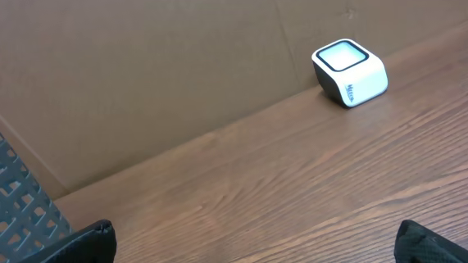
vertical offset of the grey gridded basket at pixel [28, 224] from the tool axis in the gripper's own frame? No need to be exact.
15cm down

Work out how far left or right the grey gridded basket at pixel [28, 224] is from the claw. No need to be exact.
25cm left

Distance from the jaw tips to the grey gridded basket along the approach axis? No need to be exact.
Around 16cm

